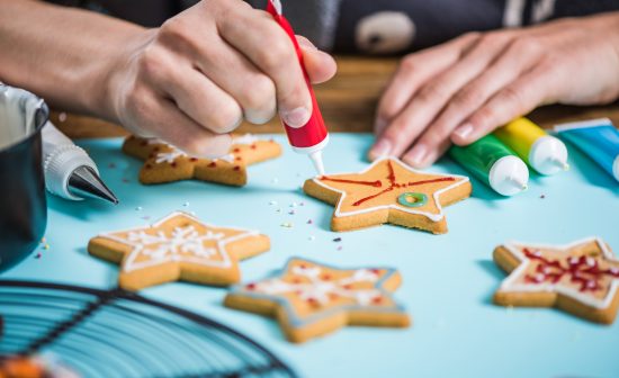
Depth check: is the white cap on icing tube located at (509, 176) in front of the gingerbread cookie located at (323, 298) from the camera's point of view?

nope

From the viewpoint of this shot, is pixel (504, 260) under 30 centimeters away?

nope

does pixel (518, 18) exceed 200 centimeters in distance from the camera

nope

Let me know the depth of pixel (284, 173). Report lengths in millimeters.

629 millimeters

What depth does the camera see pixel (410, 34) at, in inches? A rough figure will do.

32 inches

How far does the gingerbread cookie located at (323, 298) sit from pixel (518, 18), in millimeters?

388 millimeters

